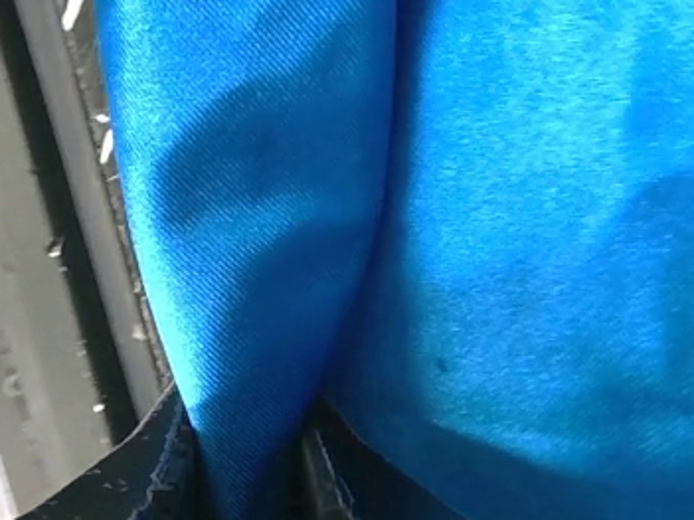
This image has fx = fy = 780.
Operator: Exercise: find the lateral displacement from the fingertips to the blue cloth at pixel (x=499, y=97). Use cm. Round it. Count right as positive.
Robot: 3
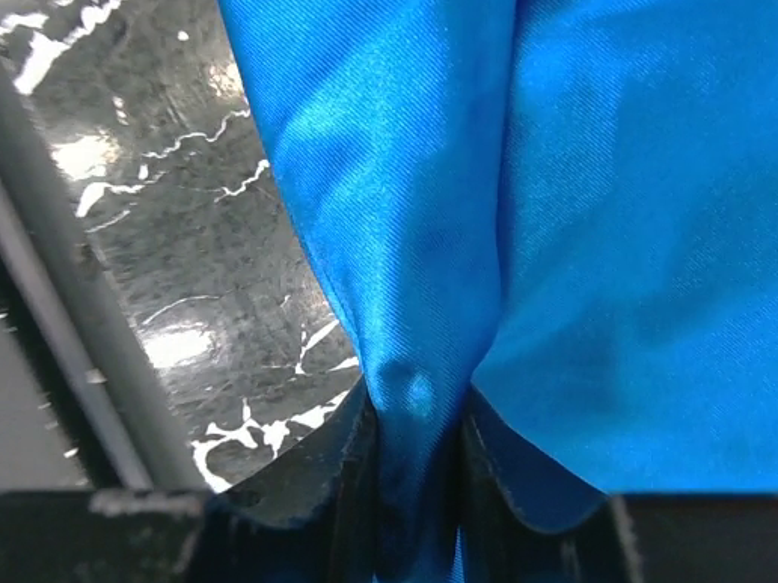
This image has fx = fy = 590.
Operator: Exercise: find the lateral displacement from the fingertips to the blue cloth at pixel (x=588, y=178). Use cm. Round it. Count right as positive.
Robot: 4
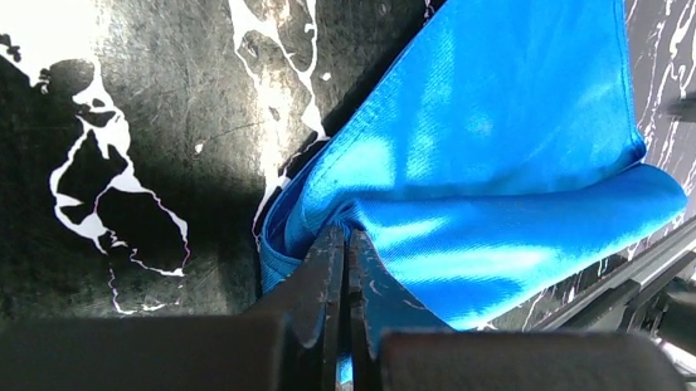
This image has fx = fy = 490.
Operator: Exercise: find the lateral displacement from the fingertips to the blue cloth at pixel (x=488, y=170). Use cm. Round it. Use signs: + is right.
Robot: 5
